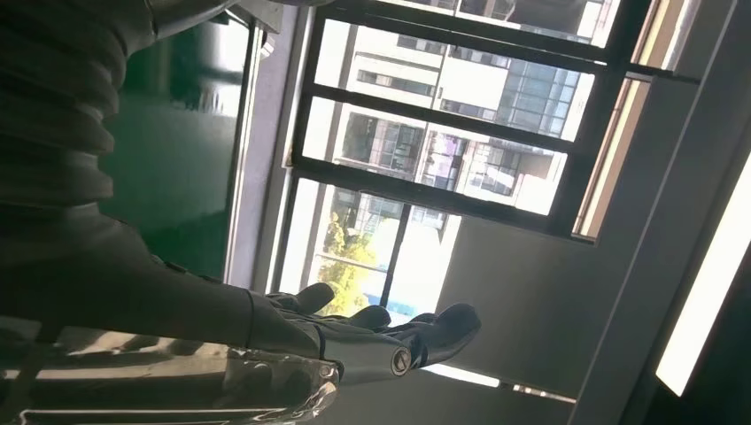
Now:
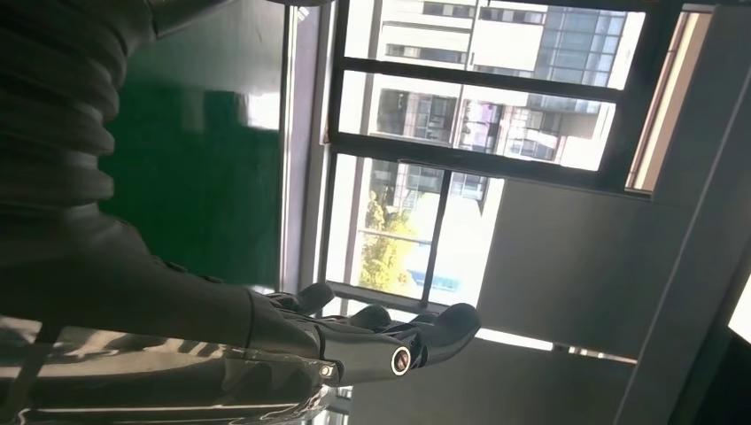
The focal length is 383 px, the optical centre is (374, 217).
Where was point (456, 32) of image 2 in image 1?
[426, 69]
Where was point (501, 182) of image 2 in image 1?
[460, 216]
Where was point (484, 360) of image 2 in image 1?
[432, 393]
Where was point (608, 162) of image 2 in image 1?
[558, 208]
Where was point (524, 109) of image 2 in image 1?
[487, 145]
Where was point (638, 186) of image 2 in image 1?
[583, 232]
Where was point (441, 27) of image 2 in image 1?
[412, 63]
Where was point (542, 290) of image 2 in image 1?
[492, 325]
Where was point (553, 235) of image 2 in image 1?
[505, 271]
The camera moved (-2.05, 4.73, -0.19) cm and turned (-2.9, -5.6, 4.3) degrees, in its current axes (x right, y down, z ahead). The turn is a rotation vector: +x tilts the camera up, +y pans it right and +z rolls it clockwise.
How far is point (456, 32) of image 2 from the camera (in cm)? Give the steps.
In image 1: (426, 69)
Lens distortion: small
Corrected for the turn = (426, 69) rotated by (2.9, 5.6, -4.3) degrees = (454, 38)
Parallax in y = 38 - 32 = 6 px, too small to triangulate
Depth ≈ 231.5 cm
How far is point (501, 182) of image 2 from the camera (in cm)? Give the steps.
In image 1: (460, 216)
Lens distortion: small
Corrected for the turn = (460, 216) rotated by (2.9, 5.6, -4.3) degrees = (499, 188)
Parallax in y = 188 - 182 = 6 px, too small to triangulate
Depth ≈ 241.4 cm
